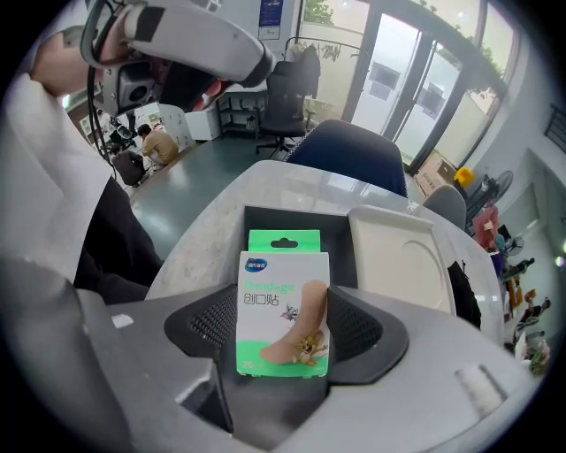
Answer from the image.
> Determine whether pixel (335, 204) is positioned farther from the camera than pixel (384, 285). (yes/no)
Yes
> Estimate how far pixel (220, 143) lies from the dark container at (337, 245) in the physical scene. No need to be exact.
Approximately 2402 millimeters
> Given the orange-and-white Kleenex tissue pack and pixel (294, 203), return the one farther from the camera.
No orange-and-white Kleenex tissue pack in this image
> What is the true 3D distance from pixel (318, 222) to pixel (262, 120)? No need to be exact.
Approximately 1649 millimeters
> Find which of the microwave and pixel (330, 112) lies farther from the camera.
Not in view
